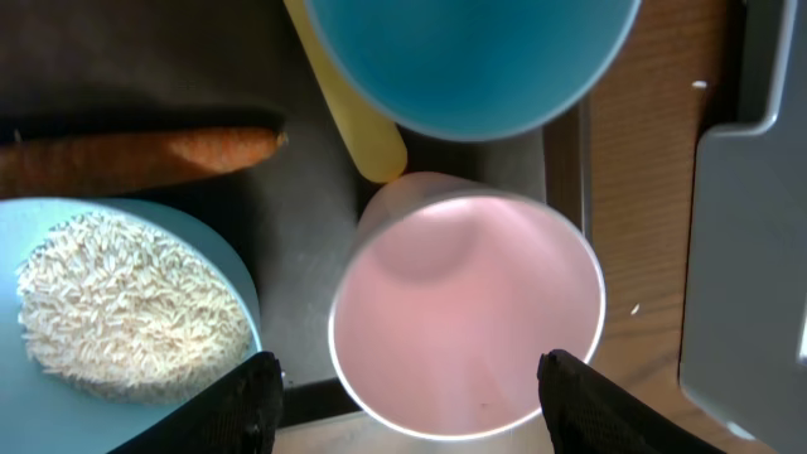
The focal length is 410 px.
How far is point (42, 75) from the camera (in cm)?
15.1
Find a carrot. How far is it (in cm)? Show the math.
Position in the image: (91, 165)
Opposite edges: (139, 134), (144, 188)
Span in the image = √((144 − 139)² + (188 − 134)²) = 54 px
Actual span ≈ 2.0 cm
Depth = focal length × actual span ÷ span in the image = 410 × 2.0 ÷ 54 = 15.2 cm
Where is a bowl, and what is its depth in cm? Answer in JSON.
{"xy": [57, 420], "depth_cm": 16.6}
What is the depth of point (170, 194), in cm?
16.9
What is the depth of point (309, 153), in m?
0.172
